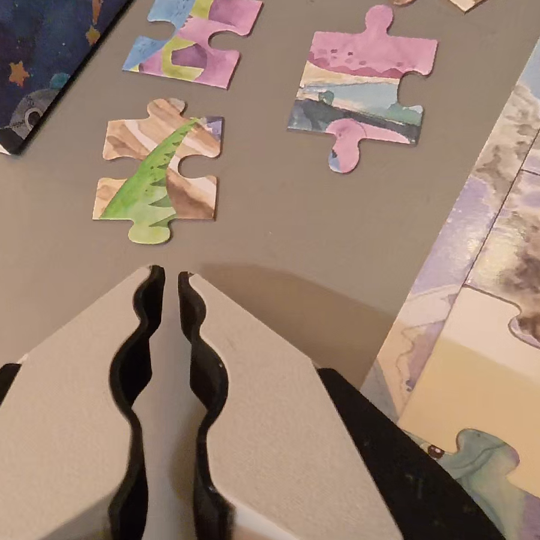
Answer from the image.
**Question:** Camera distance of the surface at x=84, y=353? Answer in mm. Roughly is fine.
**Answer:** Depth: 93 millimeters.

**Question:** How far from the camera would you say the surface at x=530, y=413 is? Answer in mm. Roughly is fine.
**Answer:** I'd say 150 millimeters.

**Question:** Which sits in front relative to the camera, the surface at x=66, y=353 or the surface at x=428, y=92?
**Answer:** Pretty sure it's the surface at x=66, y=353.

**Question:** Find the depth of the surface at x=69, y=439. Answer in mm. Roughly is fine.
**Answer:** It's roughly 72 millimeters from the lens.

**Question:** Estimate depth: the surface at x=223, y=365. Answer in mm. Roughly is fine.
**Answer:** The surface at x=223, y=365 sits about 96 millimeters away.

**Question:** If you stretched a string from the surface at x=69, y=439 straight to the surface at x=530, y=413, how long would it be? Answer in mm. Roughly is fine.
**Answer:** Around 131 millimeters, point to point.

